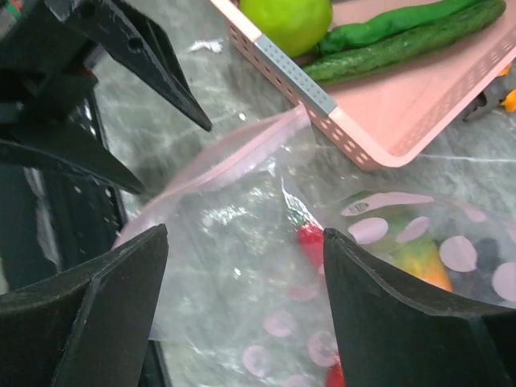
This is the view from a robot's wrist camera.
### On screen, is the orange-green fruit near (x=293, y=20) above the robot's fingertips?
yes

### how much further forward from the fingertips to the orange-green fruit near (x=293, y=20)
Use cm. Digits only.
20.4

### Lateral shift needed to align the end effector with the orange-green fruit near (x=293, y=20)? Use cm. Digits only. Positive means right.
3.5

